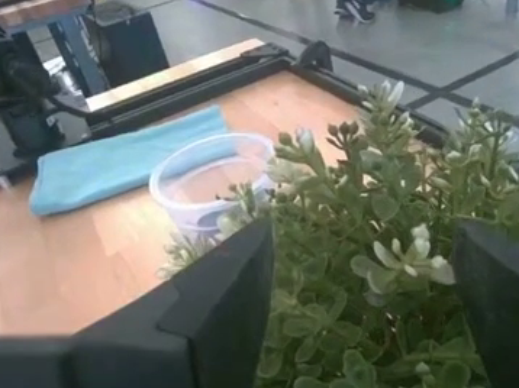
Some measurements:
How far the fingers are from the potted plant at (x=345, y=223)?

Approx. 19 millimeters.

